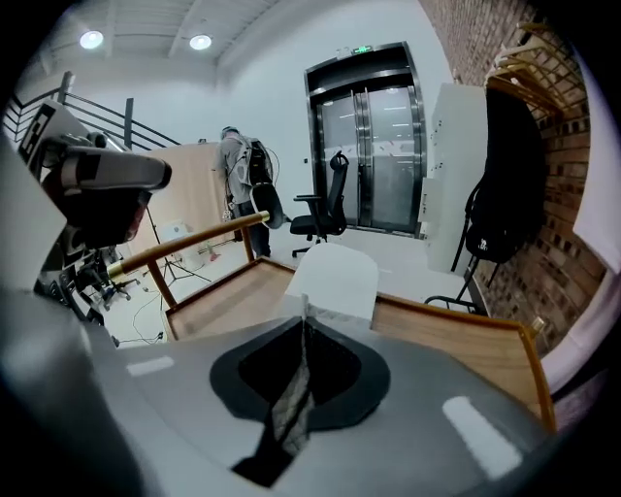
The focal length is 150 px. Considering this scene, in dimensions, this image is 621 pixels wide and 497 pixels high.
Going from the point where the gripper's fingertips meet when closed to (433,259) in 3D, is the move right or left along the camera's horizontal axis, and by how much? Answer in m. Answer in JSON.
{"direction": "right", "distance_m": 1.323}

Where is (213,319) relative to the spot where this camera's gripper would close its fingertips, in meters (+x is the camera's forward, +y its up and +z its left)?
(0.122, -0.086, 0.168)

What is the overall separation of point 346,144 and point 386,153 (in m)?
0.707

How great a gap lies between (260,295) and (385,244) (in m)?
2.092

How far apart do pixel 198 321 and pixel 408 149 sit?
9.295ft

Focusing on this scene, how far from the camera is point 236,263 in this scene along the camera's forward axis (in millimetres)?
1851

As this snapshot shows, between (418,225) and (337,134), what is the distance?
6.828 ft

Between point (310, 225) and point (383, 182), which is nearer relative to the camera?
point (310, 225)

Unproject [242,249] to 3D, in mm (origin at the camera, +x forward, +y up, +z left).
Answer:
(2220, -70, 1045)

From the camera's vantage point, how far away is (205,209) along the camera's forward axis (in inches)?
82.81

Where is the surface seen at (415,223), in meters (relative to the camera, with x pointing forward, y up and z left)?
(2.068, 0.359, -1.781)

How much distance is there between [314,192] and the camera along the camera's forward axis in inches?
106.95

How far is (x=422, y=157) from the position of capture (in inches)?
63.59

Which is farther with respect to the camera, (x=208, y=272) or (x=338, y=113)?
(x=338, y=113)

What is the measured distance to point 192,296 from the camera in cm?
27.0

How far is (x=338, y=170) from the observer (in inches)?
52.33

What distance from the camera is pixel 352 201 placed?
2.580 m

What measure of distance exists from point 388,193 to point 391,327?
8.357ft

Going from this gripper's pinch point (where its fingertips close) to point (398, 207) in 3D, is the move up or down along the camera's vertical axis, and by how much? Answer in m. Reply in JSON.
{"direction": "up", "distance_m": 0.695}

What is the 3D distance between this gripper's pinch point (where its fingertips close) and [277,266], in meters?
0.291

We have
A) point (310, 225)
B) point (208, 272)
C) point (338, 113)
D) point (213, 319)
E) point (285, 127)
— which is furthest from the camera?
point (285, 127)

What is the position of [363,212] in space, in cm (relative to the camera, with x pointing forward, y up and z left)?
(255.2, 61.6, -102.8)

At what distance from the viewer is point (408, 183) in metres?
1.940

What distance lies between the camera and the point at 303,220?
1535mm

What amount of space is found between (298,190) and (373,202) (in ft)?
4.886

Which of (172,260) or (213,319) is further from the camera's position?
(172,260)

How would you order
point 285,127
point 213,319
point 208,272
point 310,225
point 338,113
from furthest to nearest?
point 285,127 → point 338,113 → point 208,272 → point 310,225 → point 213,319
